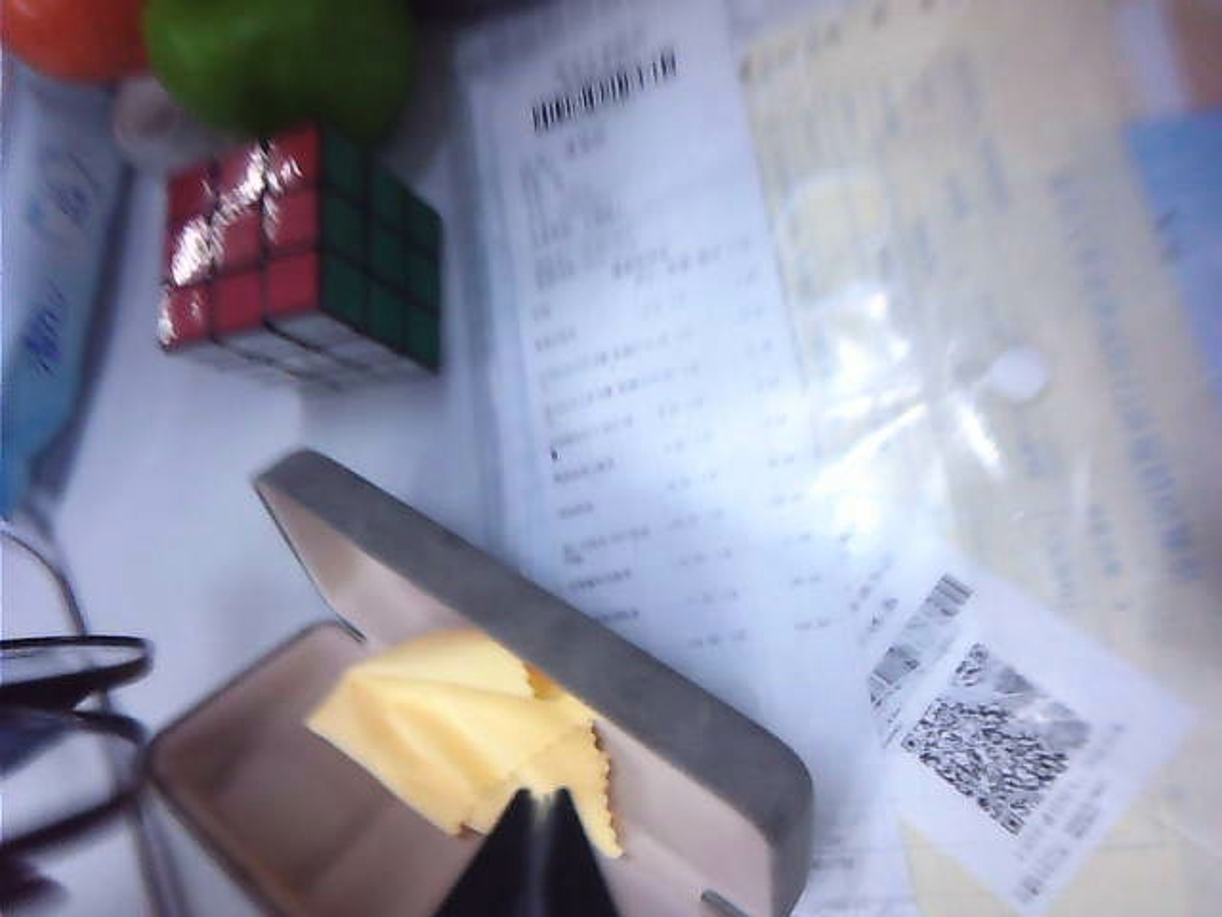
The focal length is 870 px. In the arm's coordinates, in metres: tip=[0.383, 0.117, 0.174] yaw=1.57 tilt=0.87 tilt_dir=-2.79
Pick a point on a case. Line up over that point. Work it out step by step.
Case: pixel (575, 669)
Where the gripper would land: (747, 743)
Error right in the image: about -0.035 m
Error up in the image: about 0.014 m
Image right, in the arm's axes = (cos(yaw), sin(yaw)) = (cos(1.57), sin(1.57)) = (0.001, 1.000)
Image up, in the arm's axes = (-sin(yaw), cos(yaw)) = (-1.000, 0.001)
Move = error right * image right + error up * image up = -0.035 * (0.001, 1.000) + 0.014 * (-1.000, 0.001) = (-0.014, -0.035) m
New position = tip + move = (0.383, 0.117) + (-0.014, -0.035) = (0.369, 0.082) m
Distance to move = sqrt((-0.014)^2 + (-0.035)^2) = 0.038 m
Already lined up (within 0.02 m)? 0.038 >= 0.02, so no
